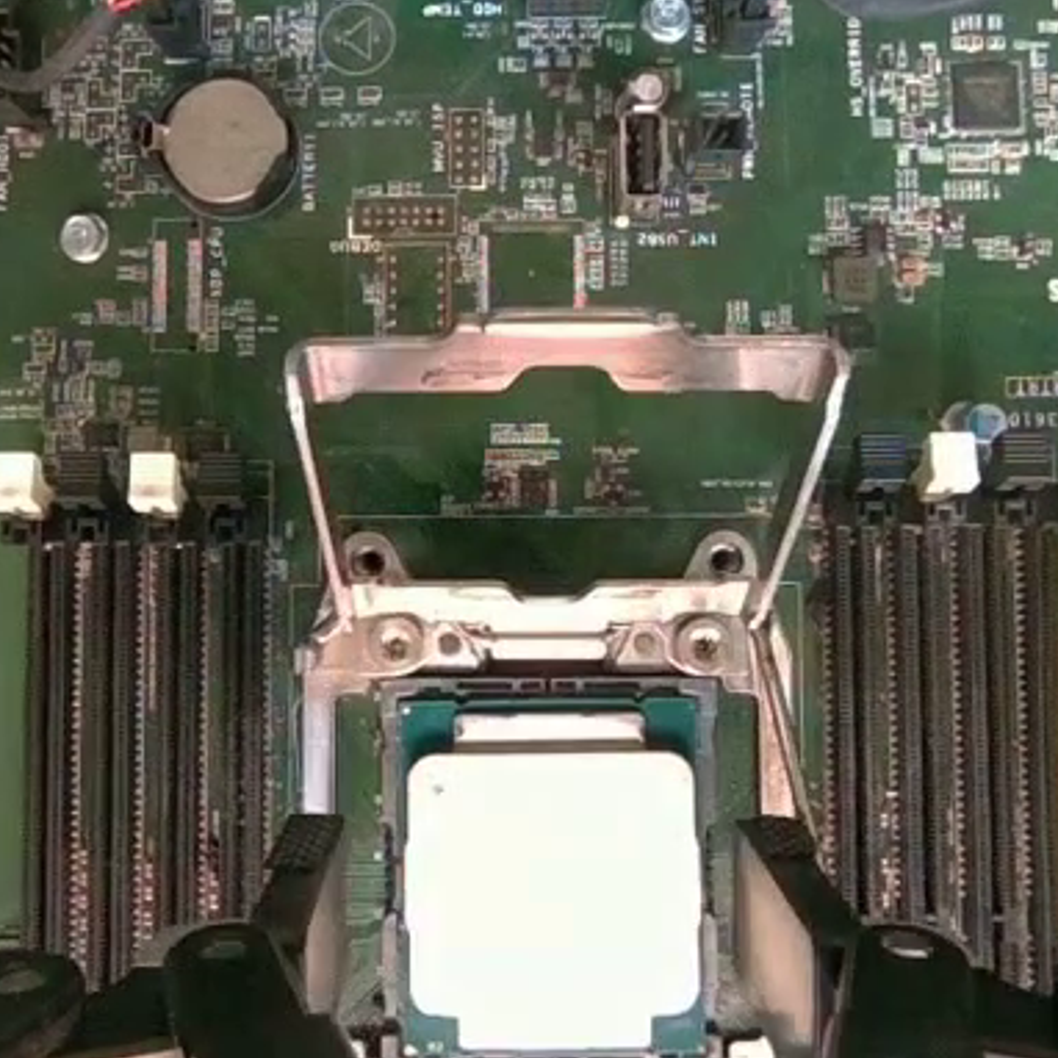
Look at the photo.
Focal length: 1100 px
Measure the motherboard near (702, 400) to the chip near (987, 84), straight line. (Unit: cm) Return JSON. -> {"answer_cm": 6.9}
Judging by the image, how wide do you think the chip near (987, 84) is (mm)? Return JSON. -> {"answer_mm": 12}
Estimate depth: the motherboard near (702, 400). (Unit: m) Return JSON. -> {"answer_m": 0.179}
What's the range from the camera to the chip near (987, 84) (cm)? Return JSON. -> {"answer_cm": 17.7}
